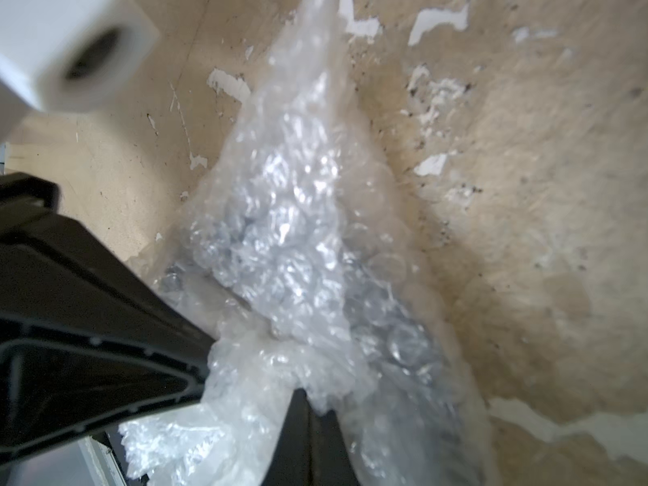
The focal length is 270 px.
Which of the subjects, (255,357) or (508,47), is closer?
(508,47)

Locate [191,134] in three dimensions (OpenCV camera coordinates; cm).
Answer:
(-7.3, -5.6, 14.5)

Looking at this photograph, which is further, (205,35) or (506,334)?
(205,35)

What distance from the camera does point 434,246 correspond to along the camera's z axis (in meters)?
0.086

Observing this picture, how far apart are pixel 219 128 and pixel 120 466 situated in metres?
0.258

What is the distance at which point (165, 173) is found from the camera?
15.9cm

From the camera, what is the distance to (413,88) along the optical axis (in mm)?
87

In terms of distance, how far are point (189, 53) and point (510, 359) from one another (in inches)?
7.42

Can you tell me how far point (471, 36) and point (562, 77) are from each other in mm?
25

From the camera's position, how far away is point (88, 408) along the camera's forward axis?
0.088m

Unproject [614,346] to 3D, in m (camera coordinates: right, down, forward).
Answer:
(0.067, 0.022, 0.068)

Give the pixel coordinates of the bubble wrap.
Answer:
(290, 219)

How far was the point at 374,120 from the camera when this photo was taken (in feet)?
0.308

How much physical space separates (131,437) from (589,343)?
18.3cm

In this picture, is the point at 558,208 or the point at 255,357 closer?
the point at 558,208

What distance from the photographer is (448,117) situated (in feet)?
0.271

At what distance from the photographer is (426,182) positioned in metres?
0.086

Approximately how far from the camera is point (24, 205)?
0.284ft
